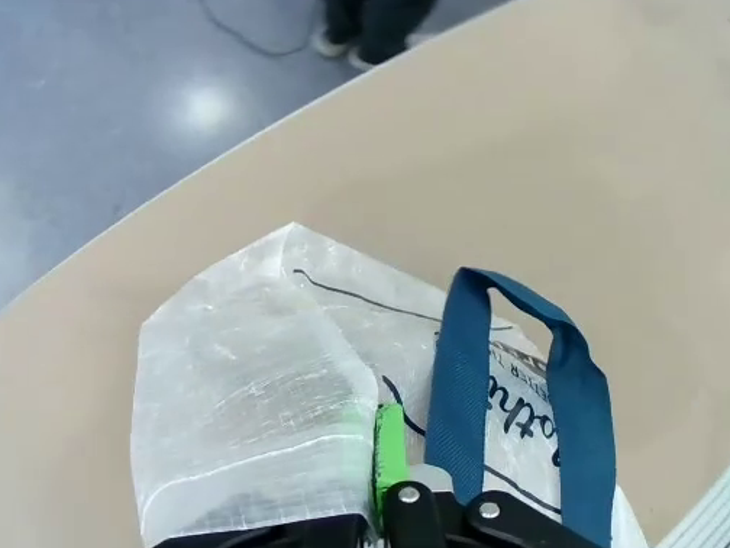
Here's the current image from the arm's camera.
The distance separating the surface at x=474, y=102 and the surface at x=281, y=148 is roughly 7 inches.
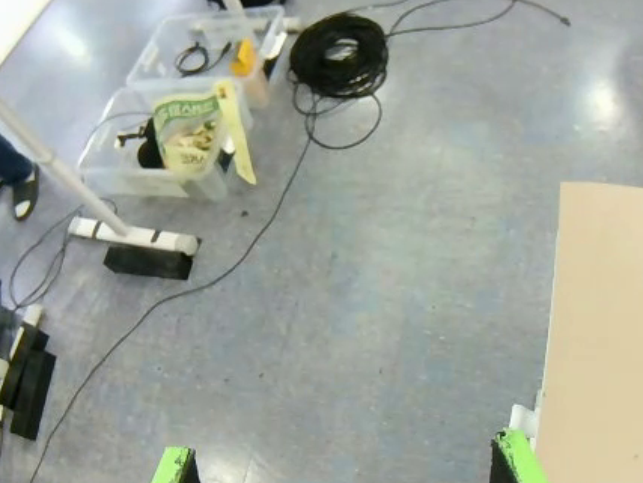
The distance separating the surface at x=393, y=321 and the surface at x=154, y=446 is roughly 29 inches.
